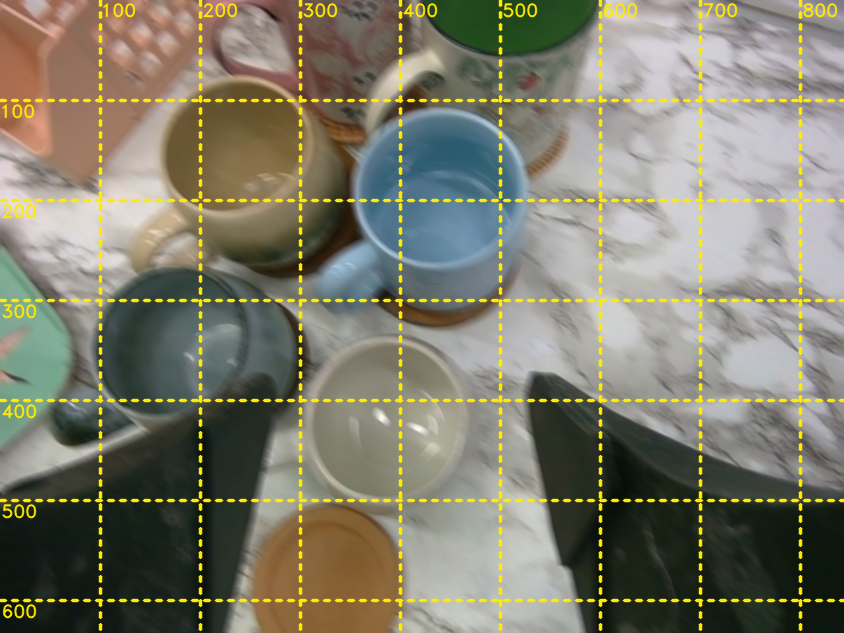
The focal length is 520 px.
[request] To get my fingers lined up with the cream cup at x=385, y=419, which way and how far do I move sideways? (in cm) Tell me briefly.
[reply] Should be 1.6 cm left.
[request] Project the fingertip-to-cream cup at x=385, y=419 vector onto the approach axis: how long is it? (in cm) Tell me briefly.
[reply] Approximately 7.5 cm.
